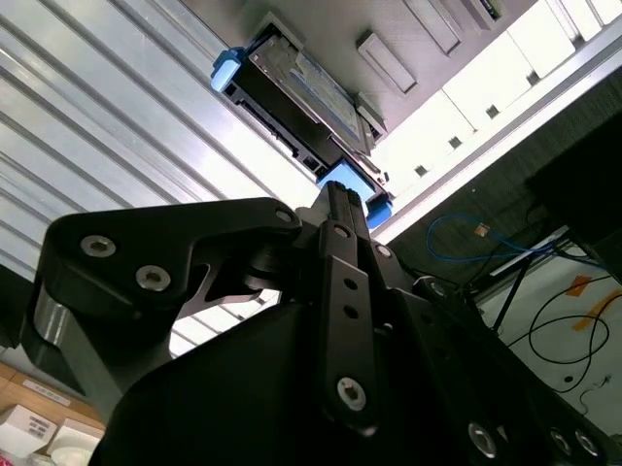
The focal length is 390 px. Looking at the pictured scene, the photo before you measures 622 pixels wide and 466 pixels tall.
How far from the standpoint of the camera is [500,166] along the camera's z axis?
1197mm

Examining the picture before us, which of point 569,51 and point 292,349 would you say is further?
point 569,51

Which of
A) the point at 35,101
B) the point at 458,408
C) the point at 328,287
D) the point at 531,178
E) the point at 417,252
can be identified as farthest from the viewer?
the point at 417,252

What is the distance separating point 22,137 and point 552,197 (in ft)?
4.149

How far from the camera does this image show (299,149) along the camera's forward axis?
203 millimetres

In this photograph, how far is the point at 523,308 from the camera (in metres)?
1.319

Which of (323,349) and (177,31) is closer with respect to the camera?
(323,349)

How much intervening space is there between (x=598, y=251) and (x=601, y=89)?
0.471 m

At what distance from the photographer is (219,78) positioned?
0.176 metres

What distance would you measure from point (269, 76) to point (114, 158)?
0.257 metres

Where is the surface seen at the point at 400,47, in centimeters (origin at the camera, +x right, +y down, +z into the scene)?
(7.2, -14.6, 30.4)

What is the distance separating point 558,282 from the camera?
1261 mm

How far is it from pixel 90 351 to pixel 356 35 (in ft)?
0.985

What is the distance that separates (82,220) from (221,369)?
0.142 feet

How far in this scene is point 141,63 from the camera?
12.89 inches

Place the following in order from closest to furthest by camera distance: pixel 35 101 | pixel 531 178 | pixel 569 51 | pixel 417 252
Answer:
pixel 569 51, pixel 35 101, pixel 531 178, pixel 417 252

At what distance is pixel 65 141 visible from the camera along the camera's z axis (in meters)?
0.366

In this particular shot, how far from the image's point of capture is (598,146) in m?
1.101

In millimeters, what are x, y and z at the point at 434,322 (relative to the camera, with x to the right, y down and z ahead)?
(30, 22, 92)

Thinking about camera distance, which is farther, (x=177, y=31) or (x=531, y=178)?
(x=531, y=178)

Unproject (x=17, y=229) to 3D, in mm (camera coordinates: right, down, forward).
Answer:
(-322, -2, 418)

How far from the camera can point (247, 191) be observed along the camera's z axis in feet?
1.278

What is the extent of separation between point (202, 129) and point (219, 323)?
0.251 m
